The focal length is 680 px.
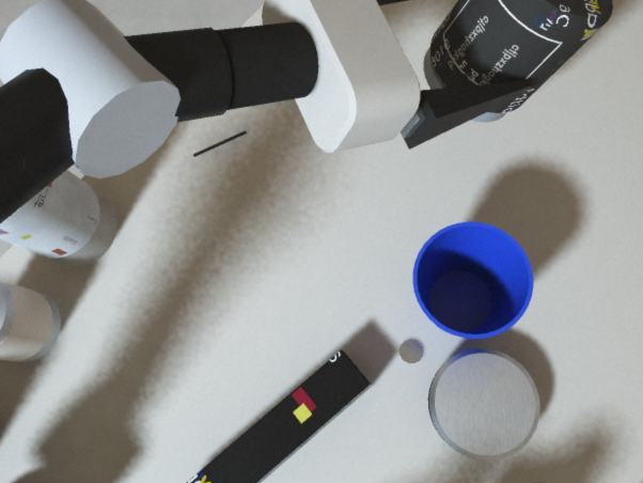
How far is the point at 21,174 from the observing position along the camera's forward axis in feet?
1.01

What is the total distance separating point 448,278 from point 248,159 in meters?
0.22

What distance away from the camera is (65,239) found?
56.8 cm

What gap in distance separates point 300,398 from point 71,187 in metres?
0.25

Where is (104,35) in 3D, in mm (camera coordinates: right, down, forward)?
(-109, -103, 335)

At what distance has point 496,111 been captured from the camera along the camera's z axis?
0.51 metres

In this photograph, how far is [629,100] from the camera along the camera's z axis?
2.010ft

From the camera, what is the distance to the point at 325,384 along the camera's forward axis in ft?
1.78

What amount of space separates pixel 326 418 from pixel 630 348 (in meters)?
0.26

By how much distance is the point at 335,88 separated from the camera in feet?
1.27

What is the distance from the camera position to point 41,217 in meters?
0.52

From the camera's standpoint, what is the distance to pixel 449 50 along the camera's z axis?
491 millimetres

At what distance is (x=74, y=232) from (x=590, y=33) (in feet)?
1.39

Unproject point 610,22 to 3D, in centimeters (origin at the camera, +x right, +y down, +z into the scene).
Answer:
(27.1, -20.5, 63.2)

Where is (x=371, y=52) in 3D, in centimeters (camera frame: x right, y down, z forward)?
(2.9, -11.0, 39.4)

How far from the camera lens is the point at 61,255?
593 millimetres
